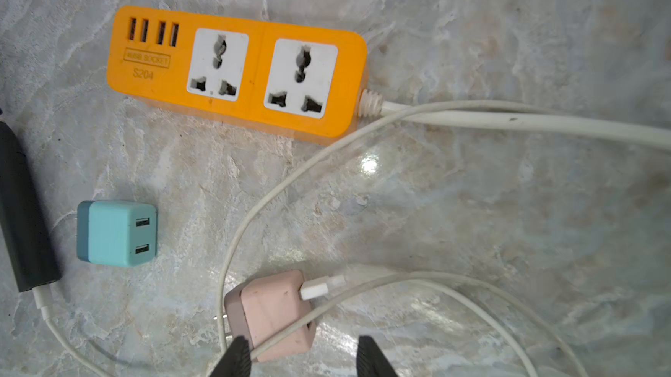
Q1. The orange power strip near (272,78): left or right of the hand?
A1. From what I can see, left.

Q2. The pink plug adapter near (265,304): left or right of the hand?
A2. From what I can see, left.

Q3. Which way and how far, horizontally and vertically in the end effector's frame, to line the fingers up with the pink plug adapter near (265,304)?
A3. The gripper should go 1.0in left and 1.0in down.

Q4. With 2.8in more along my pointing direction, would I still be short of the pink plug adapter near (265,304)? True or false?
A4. False.

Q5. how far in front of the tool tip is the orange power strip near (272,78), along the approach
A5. Around 3.4in to go.

